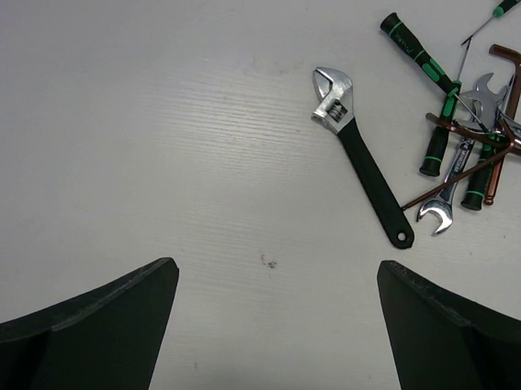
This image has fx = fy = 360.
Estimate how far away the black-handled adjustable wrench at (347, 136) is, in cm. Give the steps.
Real size: about 17.8 cm
Edges: (319, 68), (390, 241)
Apparent size = sqrt((390 - 319)^2 + (241 - 68)^2) = 187 px
Distance from the camera = focal length * real size / apparent size = 360 * 17.8 / 187 = 34.3 cm
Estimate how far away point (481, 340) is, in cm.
7.1
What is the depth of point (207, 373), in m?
0.333
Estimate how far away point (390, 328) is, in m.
0.135
